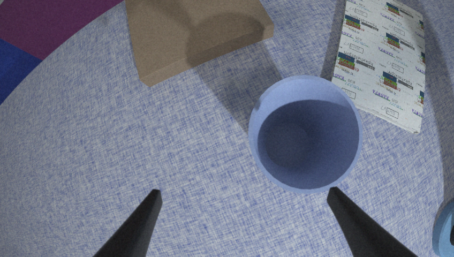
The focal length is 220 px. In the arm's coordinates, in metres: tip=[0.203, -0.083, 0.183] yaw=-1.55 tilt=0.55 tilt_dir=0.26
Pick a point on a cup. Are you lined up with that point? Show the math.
Cup: pixel (305, 134)
Spot straight below the gripper: (253, 176)
Gap right in the picture ≈ 0.061 m
Gap up in the picture ≈ 0.048 m
Picture right, in the arm's axes = (cos(yaw), sin(yaw)) = (cos(-1.55), sin(-1.55)) = (0.021, -1.000)
Picture up, in the arm's axes = (-sin(yaw), cos(yaw)) = (1.000, 0.021)
Move = gap right × picture right + gap up × picture up = 0.061 × (0.021, -1.000) + 0.048 × (1.000, 0.021) = (0.049, -0.060) m
Target = tip + move = (0.203, -0.083) + (0.049, -0.060) = (0.252, -0.143) m
Length of the move = √(0.049² + (-0.060)²) = 0.077 m
Lined up (within 0.02 m)? 0.077 ≥ 0.02, so no
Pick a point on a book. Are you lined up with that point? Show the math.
Book: pixel (383, 60)
Spot straight below the gripper: (253, 176)
Gap right in the picture ≈ 0.180 m
Gap up in the picture ≈ 0.141 m
Picture right, in the arm's axes = (cos(yaw), sin(yaw)) = (cos(-1.55), sin(-1.55)) = (0.021, -1.000)
Picture up, in the arm's axes = (-sin(yaw), cos(yaw)) = (1.000, 0.021)
Move = gap right × picture right + gap up × picture up = 0.180 × (0.021, -1.000) + 0.141 × (1.000, 0.021) = (0.145, -0.177) m
Target = tip + move = (0.203, -0.083) + (0.145, -0.177) = (0.348, -0.260) m
Length of the move = √(0.145² + (-0.177)²) = 0.229 m
Lined up (within 0.02 m)? 0.229 ≥ 0.02, so no
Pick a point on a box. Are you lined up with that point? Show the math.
Box: pixel (191, 32)
Spot straight below the gripper: (253, 176)
Gap right in the picture ≈ -0.072 m
Gap up in the picture ≈ 0.176 m
Picture right, in the arm's axes = (cos(yaw), sin(yaw)) = (cos(-1.55), sin(-1.55)) = (0.021, -1.000)
Picture up, in the arm's axes = (-sin(yaw), cos(yaw)) = (1.000, 0.021)
Move = gap right × picture right + gap up × picture up = -0.072 × (0.021, -1.000) + 0.176 × (1.000, 0.021) = (0.174, 0.076) m
Target = tip + move = (0.203, -0.083) + (0.174, 0.076) = (0.377, -0.007) m
Length of the move = √(0.174² + 0.076²) = 0.190 m
Lined up (within 0.02 m)? 0.190 ≥ 0.02, so no
